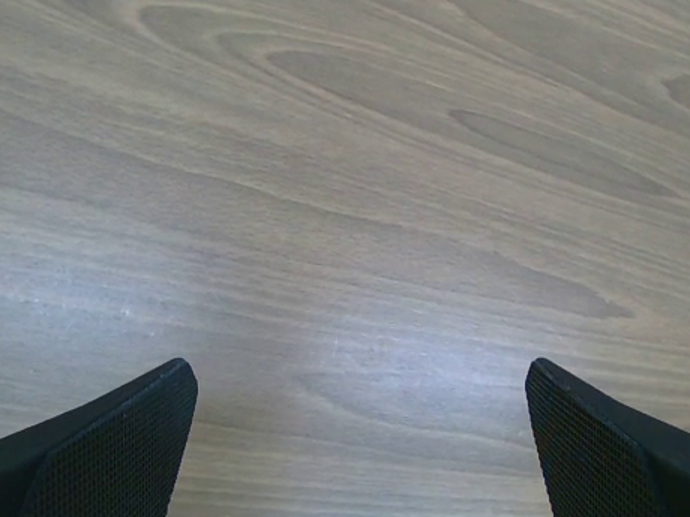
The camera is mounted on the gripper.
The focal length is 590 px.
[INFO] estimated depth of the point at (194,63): 0.271 m
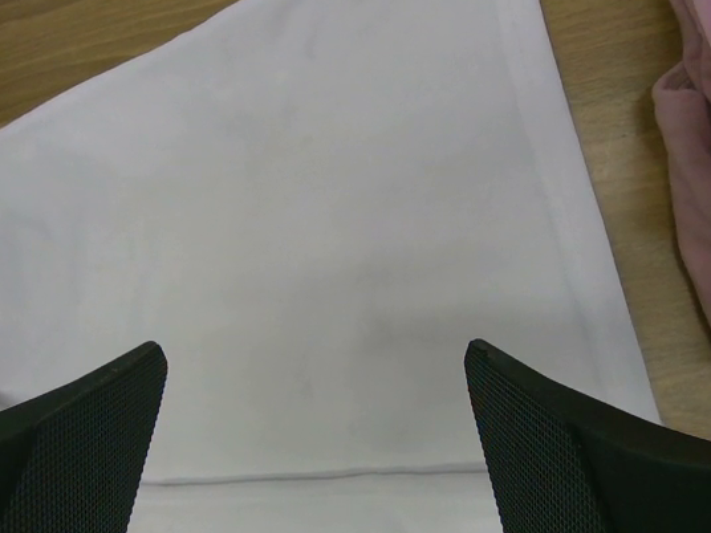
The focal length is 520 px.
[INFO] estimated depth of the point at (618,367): 0.232 m
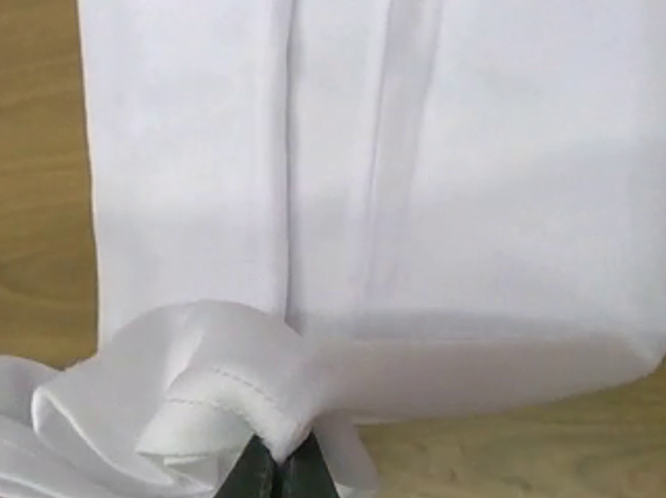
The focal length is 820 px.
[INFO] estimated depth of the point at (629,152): 0.246 m
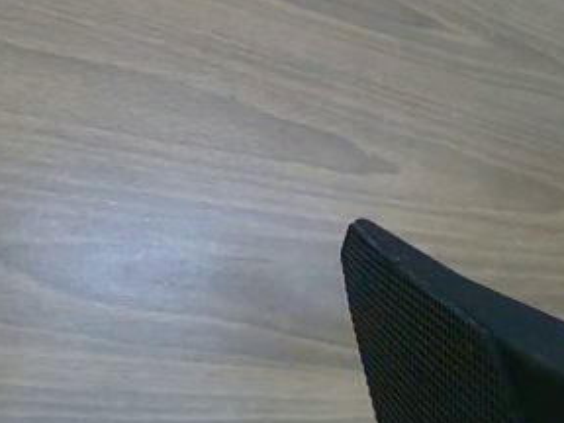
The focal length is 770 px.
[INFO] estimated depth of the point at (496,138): 0.412 m
